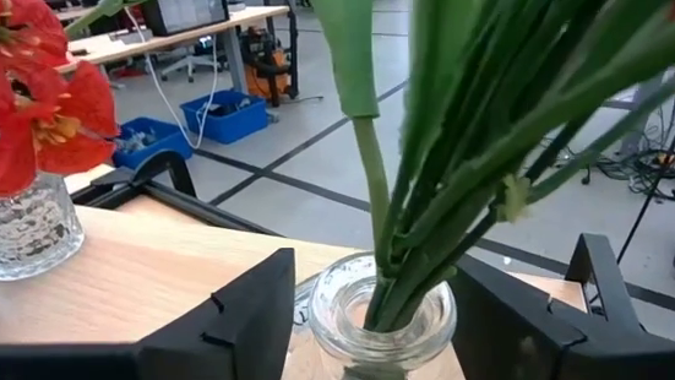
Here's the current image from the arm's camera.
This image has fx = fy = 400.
Operator: Quick one: pixel (516, 58) or pixel (337, 318), which is farther out from the camera? Tell me briefly.
Robot: As for pixel (337, 318) and pixel (516, 58), the farther away is pixel (337, 318).
Operator: How far is pixel (538, 303) from me, looking through this camera, in millimetres? Tell me briefly.
Robot: Pixel (538, 303) is at a depth of 73 mm.
Operator: What's the length of the vector from pixel (538, 303) to pixel (163, 353), in millimetres? Tell me briefly.
Robot: The vector from pixel (538, 303) to pixel (163, 353) has a length of 64 mm.
